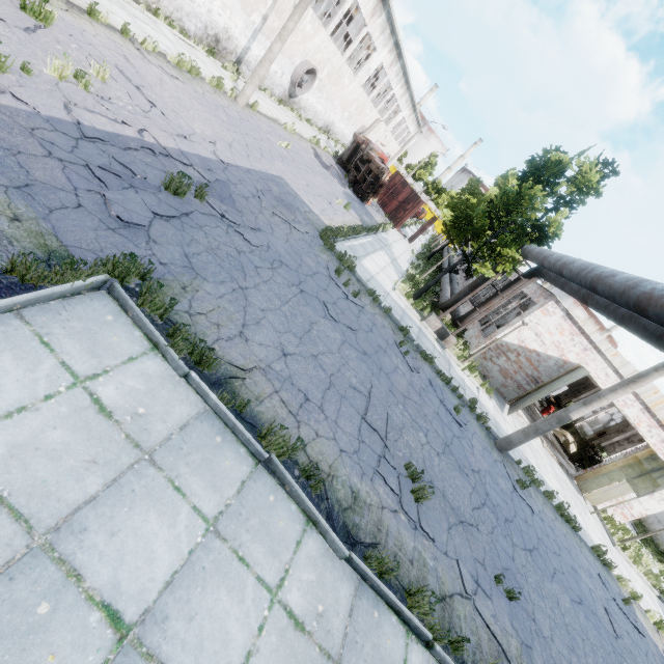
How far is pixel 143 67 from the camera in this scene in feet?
31.8

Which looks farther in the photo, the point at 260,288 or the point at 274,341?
the point at 260,288

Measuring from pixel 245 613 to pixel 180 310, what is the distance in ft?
12.5

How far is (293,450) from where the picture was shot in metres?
4.58

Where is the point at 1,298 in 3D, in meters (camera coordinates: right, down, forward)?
(-3.33, -0.34, 3.35)

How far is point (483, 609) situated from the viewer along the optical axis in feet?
19.1

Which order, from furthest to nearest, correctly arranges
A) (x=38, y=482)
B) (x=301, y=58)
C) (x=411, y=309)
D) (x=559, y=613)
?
1. (x=301, y=58)
2. (x=411, y=309)
3. (x=559, y=613)
4. (x=38, y=482)

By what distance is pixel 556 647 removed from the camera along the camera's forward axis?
678cm

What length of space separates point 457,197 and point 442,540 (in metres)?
13.2

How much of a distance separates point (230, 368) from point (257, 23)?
2217 cm

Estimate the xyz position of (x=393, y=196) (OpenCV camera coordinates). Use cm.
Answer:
(563, -1235, 3028)

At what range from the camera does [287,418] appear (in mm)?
5234

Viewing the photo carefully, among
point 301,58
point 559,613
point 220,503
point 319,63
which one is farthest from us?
point 319,63

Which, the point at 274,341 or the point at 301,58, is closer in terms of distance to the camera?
the point at 274,341

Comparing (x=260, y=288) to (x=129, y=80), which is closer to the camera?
(x=260, y=288)

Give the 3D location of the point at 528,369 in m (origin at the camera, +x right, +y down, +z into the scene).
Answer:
(10.22, 1.97, 17.27)

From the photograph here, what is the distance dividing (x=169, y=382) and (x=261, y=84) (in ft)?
82.6

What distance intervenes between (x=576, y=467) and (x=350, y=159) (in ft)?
92.2

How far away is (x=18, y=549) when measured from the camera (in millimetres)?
2418

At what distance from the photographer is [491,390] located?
15.7m

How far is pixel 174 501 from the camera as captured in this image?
3352 millimetres

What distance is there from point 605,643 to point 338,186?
22.9 m

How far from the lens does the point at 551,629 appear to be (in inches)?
279
